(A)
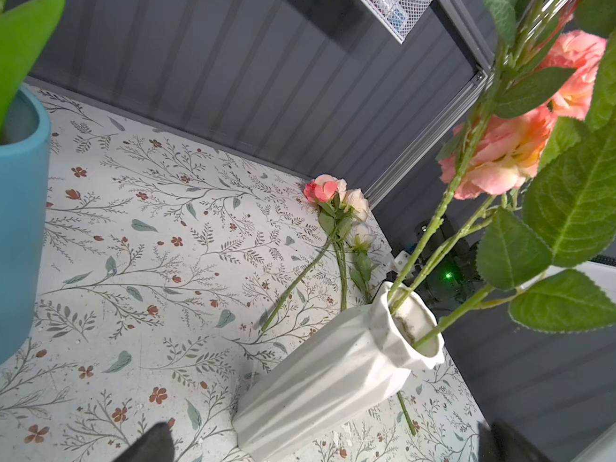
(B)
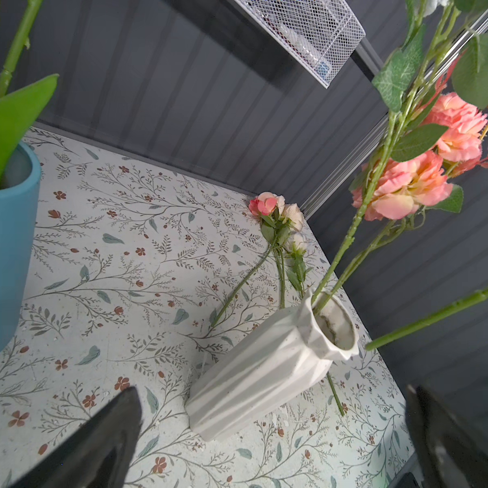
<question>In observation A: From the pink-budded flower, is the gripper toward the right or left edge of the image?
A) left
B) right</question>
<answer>A</answer>
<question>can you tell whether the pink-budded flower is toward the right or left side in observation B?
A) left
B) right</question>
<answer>B</answer>
